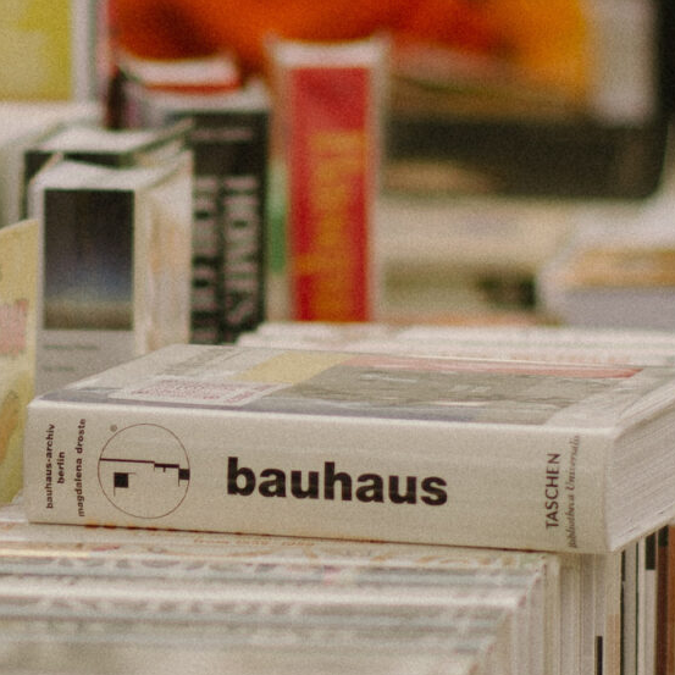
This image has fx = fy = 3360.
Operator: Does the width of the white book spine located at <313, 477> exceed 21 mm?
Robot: Yes.
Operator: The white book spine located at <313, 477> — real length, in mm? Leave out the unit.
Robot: 199
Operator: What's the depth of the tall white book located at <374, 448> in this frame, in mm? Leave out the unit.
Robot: 1165
